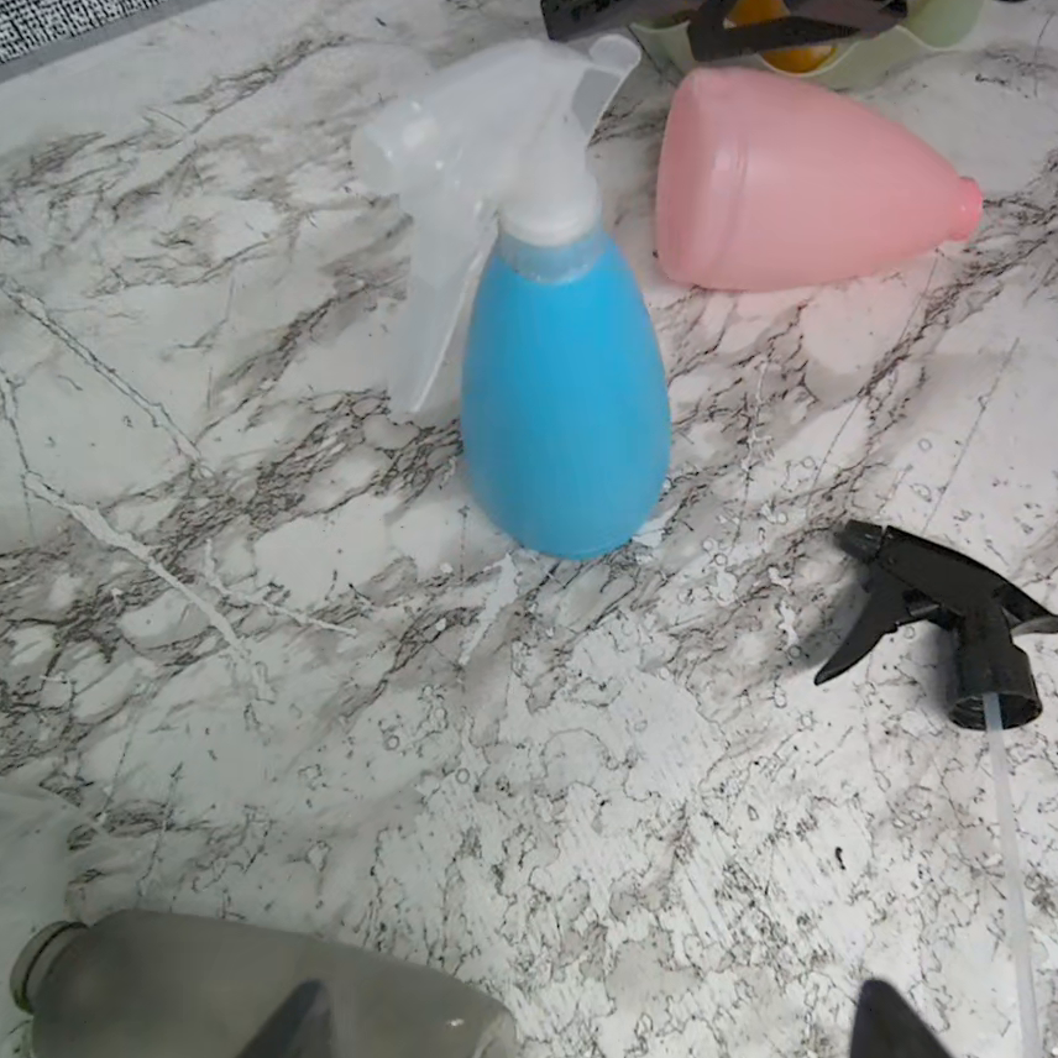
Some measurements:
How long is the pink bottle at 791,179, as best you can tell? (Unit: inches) 5.8in
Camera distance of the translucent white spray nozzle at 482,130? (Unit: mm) 185mm
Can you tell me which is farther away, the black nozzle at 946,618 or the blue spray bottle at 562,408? the black nozzle
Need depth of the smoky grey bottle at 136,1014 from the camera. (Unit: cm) 22.5cm
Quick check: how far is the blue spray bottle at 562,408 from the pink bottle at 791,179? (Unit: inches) 6.3in
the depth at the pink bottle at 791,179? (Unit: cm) 34.3cm
